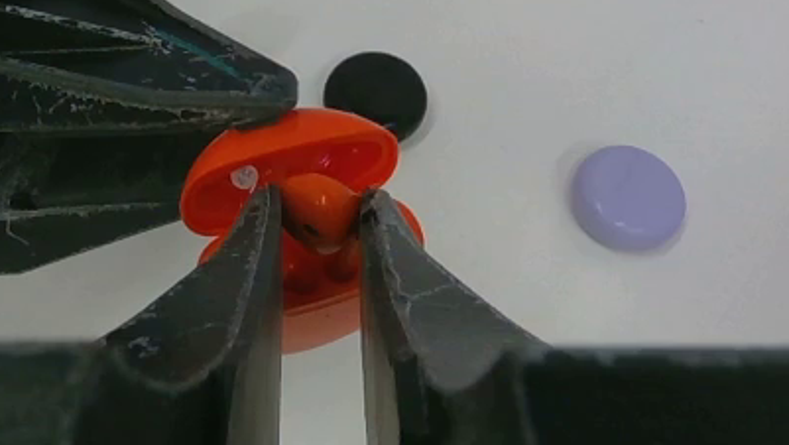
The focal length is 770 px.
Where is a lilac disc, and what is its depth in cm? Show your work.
Location: (624, 193)
Edges: (573, 197), (685, 197)
Size in the image = 685 − 573 = 112 px
Real size ≈ 4.8 cm
Distance from the camera = focal length × real size / size in the image = 770 × 4.8 / 112 = 33.0 cm
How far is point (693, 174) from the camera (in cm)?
36.1
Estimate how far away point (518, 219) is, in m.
0.343
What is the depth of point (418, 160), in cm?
35.8
